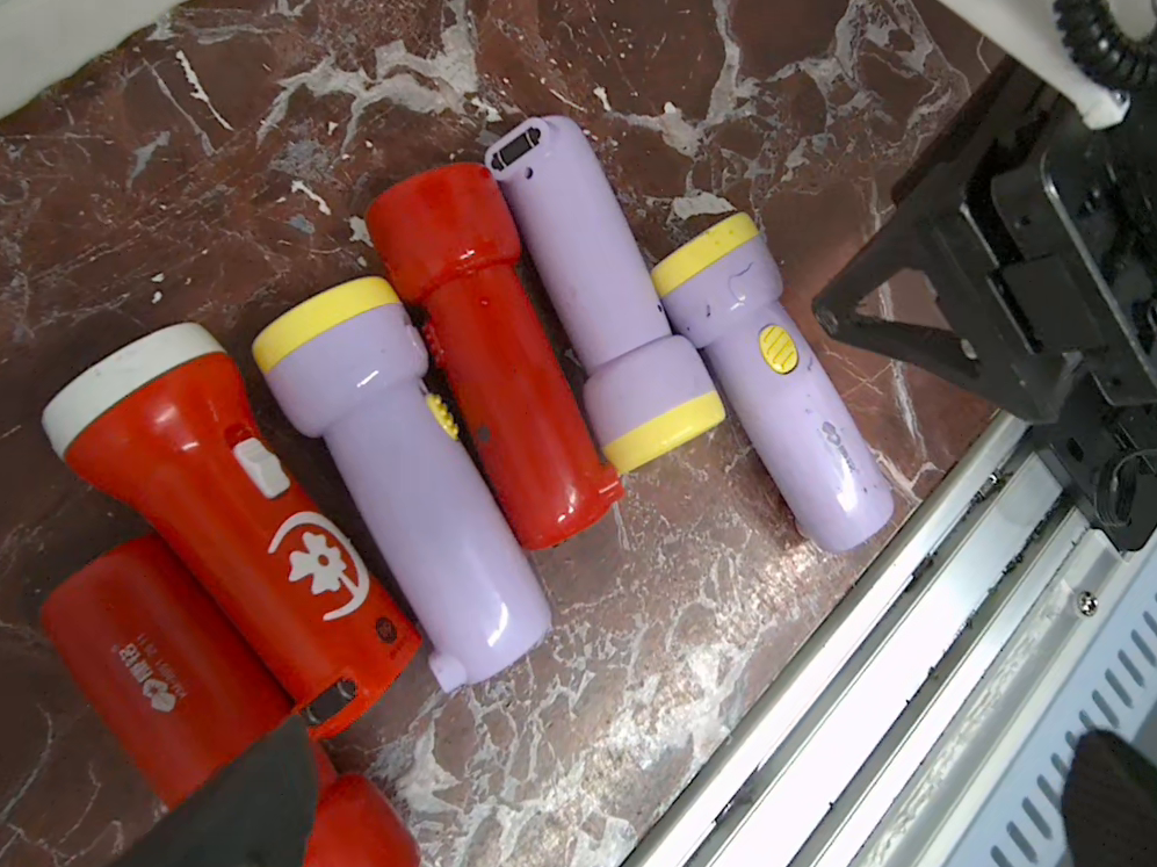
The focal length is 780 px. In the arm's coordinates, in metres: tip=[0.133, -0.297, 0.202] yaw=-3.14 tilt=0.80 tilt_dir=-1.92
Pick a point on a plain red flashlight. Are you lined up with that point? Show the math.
Plain red flashlight: at (153, 674)
Where the gripper would land if lowered vertically: (511, 643)
Offset right in the picture ≈ -0.094 m
Offset up in the picture ≈ -0.004 m
Picture right, in the arm's axes = (cos(yaw), sin(yaw)) = (cos(-3.14), sin(-3.14)) = (-1.000, -0.002)
Picture up, in the arm's axes = (-sin(yaw), cos(yaw)) = (0.002, -1.000)
Move = offset right × picture right + offset up × picture up = -0.094 × (-1.000, -0.002) + (-0.004) × (0.002, -1.000) = (0.094, 0.004) m
New position = tip + move = (0.133, -0.297) + (0.094, 0.004) = (0.227, -0.293) m
Distance to move = √(0.094² + 0.004²) = 0.094 m
Lined up (within 0.02 m)? 0.094 ≥ 0.02, so no
